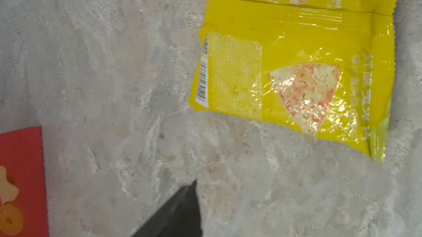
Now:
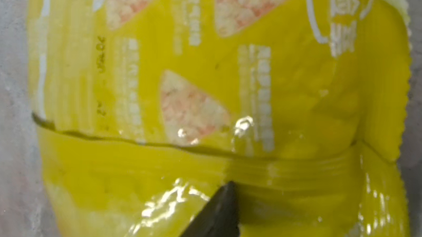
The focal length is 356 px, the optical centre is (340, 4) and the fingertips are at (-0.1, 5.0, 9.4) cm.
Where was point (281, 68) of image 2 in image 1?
out of view
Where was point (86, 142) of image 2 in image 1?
[251, 3]
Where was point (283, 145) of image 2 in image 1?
[345, 4]
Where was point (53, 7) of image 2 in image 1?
out of view
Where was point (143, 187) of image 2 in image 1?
[274, 25]
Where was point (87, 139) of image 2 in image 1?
[252, 1]
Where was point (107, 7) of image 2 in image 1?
out of view
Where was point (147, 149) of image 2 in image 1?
[280, 6]
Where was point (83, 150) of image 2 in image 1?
[248, 7]
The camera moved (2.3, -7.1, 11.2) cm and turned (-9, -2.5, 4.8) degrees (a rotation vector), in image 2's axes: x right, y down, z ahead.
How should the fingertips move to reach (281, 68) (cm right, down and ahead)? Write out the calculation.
In image 1: out of view, so can't triangulate
Estimated depth ≈ 7.9 cm
Right of the camera = (x - centre x) × depth / focal length = (281 - 340) × 7.9 / 356 = -1.3 cm
Down from the camera = (y - centre y) × depth / focal length = (68 - 4) × 7.9 / 356 = 1.4 cm
From the fingertips = (right, down, depth) - fingertips = (-1.3, 1.4, 7.9) - (-0.1, 5.0, 9.4) = (-1.2, -3.6, -1.5) cm
Between the fingers? no
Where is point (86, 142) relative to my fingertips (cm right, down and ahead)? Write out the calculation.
In image 1: (251, 3)
Lens distortion: small
Corrected for the turn = (251, 3) rotated by (9, 2.5, -4.8) degrees = (264, -46)
Shift in y = -46 - 142 = -188 px
Pixels from centre = -46 - 4 = -50 px
Depth = (focal length × move down - pixels from centre × move ahead) / shift = (356 × (-7.1) - (-50) × 11.2) / (-188) = (-2527.6 - (-560)) / (-188) = -1967.6 / (-188) = 10.5 cm
Right of the camera ≈ -7.4 cm
Down from the camera ≈ 3.8 cm
From the fingertips = (right, down, depth) - fingertips = (-7.4, 3.8, 10.5) - (-0.1, 5.0, 9.4) = (-7.3, -1.2, 1.1) cm
Between the fingers? no
